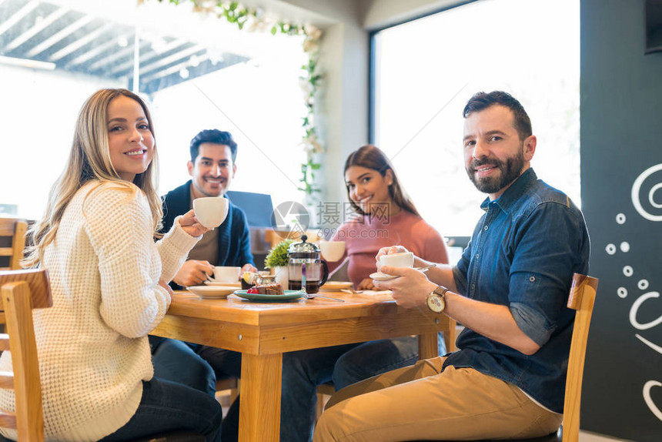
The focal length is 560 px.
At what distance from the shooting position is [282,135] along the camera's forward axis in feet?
13.6

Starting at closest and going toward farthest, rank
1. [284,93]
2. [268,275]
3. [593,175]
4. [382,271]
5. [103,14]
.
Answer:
[382,271] → [268,275] → [593,175] → [103,14] → [284,93]

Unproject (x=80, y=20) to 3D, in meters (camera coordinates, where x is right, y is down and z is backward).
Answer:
(-1.45, -1.16, -3.23)

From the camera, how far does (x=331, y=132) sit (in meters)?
4.14

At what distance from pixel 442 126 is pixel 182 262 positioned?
8.61ft

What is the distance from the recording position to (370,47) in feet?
14.1

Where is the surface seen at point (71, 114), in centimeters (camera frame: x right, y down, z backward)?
(-144, -59, -311)

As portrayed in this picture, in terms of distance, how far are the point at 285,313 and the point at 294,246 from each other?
1.80ft

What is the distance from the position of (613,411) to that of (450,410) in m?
1.77

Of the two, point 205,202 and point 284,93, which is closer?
point 205,202

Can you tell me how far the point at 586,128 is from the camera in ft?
8.98

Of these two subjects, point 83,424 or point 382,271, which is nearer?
point 83,424

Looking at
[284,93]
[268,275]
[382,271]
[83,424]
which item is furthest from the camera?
[284,93]

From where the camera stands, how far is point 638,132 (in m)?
2.57

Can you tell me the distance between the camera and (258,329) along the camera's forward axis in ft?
3.85

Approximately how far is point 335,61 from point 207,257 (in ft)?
7.33

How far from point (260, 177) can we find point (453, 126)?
1.39 m

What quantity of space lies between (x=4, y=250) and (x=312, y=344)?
1538mm

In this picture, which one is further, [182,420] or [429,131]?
[429,131]

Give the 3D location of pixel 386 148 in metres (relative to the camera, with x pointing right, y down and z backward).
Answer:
(0.42, -0.55, -4.23)

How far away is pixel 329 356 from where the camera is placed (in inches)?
75.6

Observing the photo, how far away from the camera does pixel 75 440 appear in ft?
3.71

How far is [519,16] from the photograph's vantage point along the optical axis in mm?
3453
